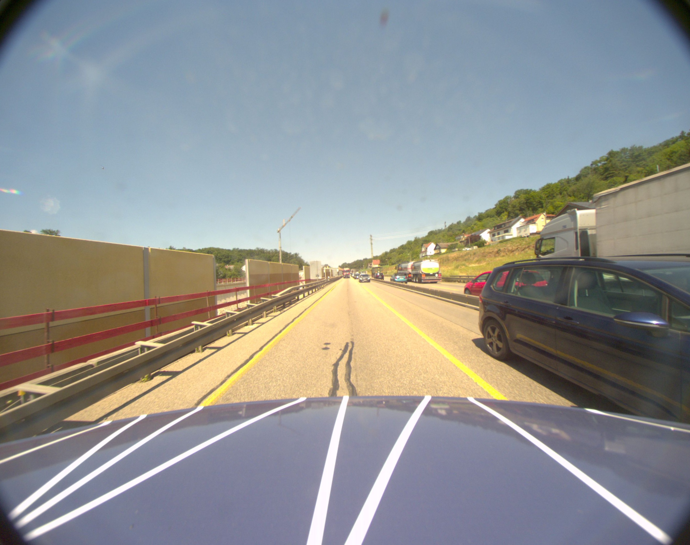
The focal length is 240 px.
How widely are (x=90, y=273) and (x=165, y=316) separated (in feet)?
11.5

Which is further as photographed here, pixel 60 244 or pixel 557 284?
pixel 60 244

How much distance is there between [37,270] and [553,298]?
11155 millimetres

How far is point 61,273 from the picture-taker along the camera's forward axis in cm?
686

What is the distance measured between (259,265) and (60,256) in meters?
15.2

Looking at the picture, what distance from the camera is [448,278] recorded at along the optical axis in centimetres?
3089

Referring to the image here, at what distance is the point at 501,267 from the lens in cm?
4089

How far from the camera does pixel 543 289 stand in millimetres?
3099

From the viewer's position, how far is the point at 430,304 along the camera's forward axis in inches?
459

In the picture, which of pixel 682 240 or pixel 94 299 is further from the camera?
pixel 94 299

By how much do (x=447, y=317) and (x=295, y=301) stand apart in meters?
9.11

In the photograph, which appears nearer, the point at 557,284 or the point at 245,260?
the point at 557,284

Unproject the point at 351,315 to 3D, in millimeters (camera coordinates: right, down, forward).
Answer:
(216, 1579, 9578)

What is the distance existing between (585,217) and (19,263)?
17.4m

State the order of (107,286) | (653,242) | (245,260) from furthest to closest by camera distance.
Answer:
(245,260), (107,286), (653,242)

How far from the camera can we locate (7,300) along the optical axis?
5758mm

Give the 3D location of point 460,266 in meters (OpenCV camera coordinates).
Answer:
(29.04, -2.23, 61.68)

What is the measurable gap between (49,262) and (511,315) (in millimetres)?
10965

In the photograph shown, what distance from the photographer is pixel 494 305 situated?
4.03 metres

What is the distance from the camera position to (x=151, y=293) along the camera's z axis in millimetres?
9925

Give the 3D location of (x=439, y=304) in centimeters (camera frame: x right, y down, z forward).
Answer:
(442, 141, 1156)

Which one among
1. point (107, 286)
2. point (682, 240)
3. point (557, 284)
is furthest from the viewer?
point (107, 286)

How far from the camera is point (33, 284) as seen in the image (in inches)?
246
